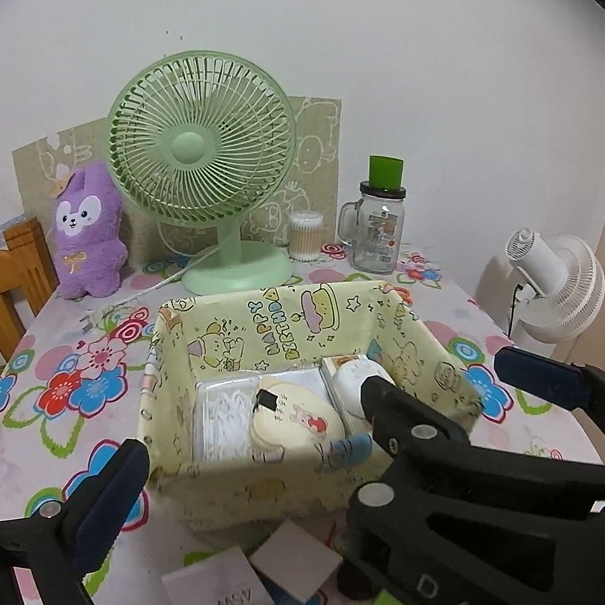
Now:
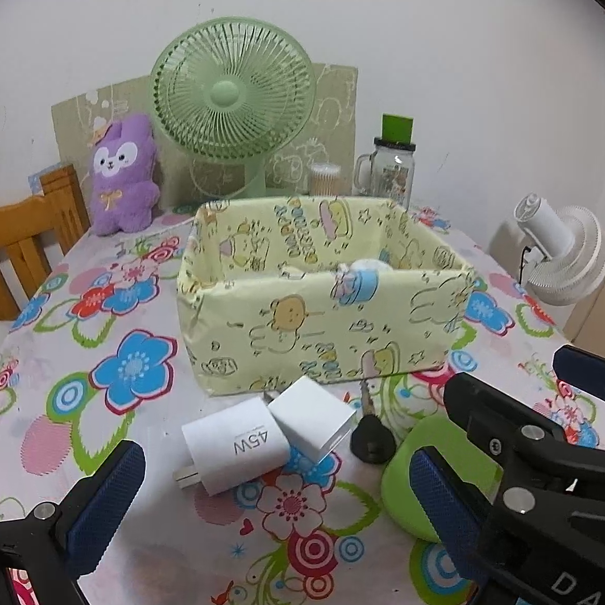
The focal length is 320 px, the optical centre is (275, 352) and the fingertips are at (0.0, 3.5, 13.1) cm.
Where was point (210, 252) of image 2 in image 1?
[176, 362]
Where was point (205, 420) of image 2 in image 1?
[186, 572]
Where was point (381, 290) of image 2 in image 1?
[374, 454]
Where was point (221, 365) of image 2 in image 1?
[197, 522]
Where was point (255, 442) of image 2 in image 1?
[238, 600]
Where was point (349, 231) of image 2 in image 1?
[336, 323]
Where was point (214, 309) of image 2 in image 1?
[181, 492]
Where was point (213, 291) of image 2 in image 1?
[177, 479]
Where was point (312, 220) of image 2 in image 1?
[293, 314]
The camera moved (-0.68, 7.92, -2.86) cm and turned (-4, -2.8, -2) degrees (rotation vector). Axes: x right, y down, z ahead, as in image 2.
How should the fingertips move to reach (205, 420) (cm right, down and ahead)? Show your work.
In image 1: (186, 572)
Lens distortion: too large to triangulate
Depth ≈ 19.3 cm
Right of the camera = (x - centre x) · depth / focal length = (205 - 275) · 19.3 / 320 = -4.2 cm
Down from the camera = (y - centre y) · depth / focal length = (420 - 352) · 19.3 / 320 = 4.1 cm
Offset = (right, down, depth) - fingertips = (-4.2, 4.1, 19.3) - (0.0, 3.5, 13.1) = (-4.2, 0.6, 6.2) cm
Between the fingers? no
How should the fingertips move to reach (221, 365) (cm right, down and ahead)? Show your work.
In image 1: (197, 522)
Lens distortion: too large to triangulate
Depth ≈ 20.6 cm
Right of the camera = (x - centre x) · depth / focal length = (221 - 275) · 20.6 / 320 = -3.5 cm
Down from the camera = (y - centre y) · depth / focal length = (365 - 352) · 20.6 / 320 = 0.8 cm
Offset = (right, down, depth) - fingertips = (-3.5, 0.8, 20.6) - (0.0, 3.5, 13.1) = (-3.5, -2.7, 7.5) cm
Between the fingers? no
